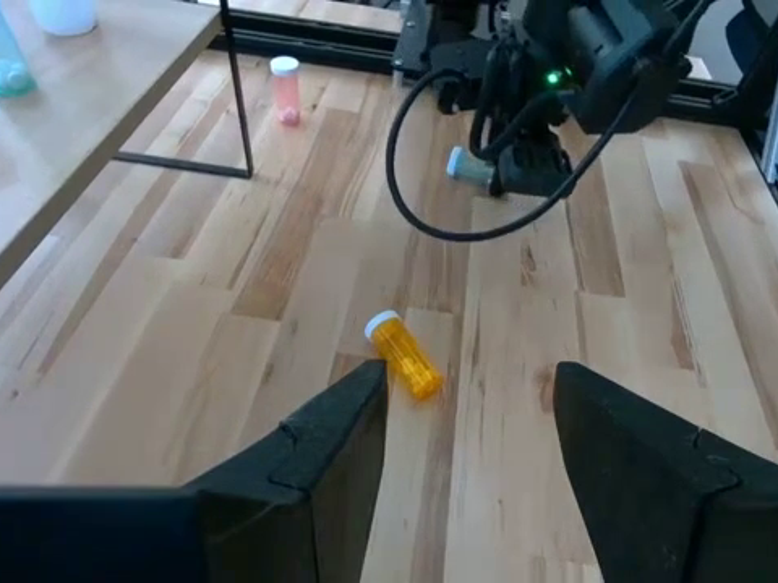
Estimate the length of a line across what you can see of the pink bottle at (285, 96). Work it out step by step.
True size ≈ 6.4 cm
Opposite edges: (284, 57), (287, 125)
Size in the image = √((287 − 284)² + (125 − 57)²) = 68 px
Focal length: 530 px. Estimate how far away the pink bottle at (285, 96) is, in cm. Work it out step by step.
Distance = focal length × true size ÷ size in the image = 530 × 6.4 ÷ 68 = 49.9 cm
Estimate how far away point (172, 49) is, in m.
0.33
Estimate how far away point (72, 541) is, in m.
0.04
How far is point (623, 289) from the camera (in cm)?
43.1
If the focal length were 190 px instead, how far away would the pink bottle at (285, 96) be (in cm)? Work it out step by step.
Distance = focal length × true size ÷ size in the image = 190 × 6.4 ÷ 68 = 17.9 cm
